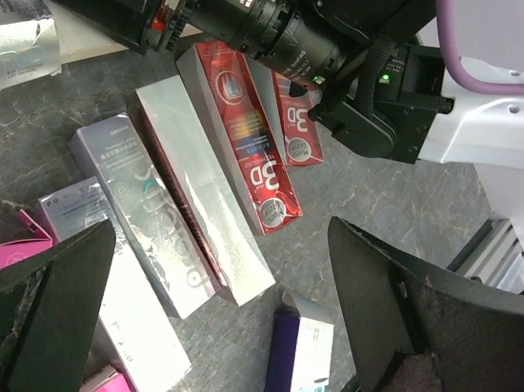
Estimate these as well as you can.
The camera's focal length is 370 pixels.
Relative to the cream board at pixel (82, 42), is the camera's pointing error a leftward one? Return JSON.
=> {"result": "no"}
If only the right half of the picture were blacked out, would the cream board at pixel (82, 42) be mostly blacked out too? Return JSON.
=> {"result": "no"}
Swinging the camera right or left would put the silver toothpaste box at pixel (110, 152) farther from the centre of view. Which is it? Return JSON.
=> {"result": "right"}
